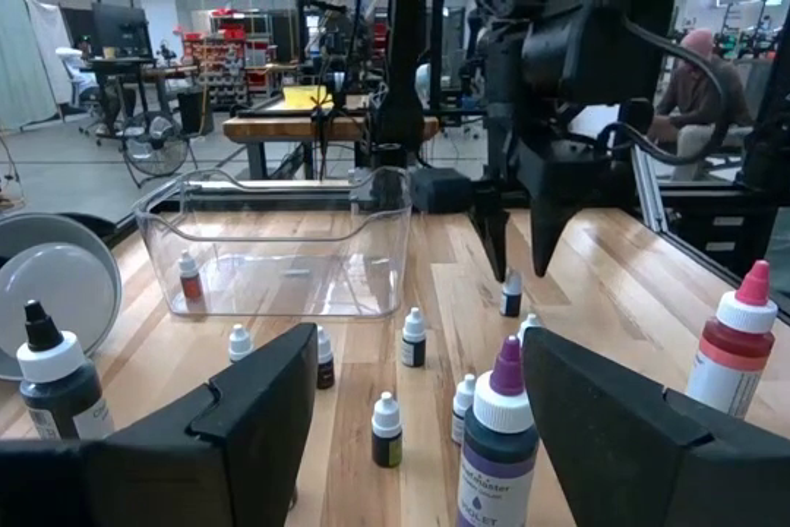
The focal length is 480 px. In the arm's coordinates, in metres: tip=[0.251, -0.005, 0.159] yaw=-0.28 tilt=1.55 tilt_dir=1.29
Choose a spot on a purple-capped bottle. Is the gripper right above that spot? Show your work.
Purple-capped bottle: at (502, 438)
Going straight down, the gripper lands: below the image
Offset right in the image ≈ 0.032 m
Offset up in the image ≈ 0.051 m
Image right, in the arm's axes = (cos(yaw), sin(yaw)) = (cos(-0.28), sin(-0.28)) = (0.961, -0.276)
Image up, in the arm's axes = (-sin(yaw), cos(yaw)) = (0.276, 0.961)
Move = offset right × image right + offset up × image up = 0.032 × (0.961, -0.276) + 0.051 × (0.276, 0.961) = (0.045, 0.040) m
Target = tip + move = (0.251, -0.005) + (0.045, 0.040) = (0.296, 0.035) m
Distance to move = √(0.045² + 0.040²) = 0.060 m
Lined up (within 0.02 m)? 0.060 ≥ 0.02, so no
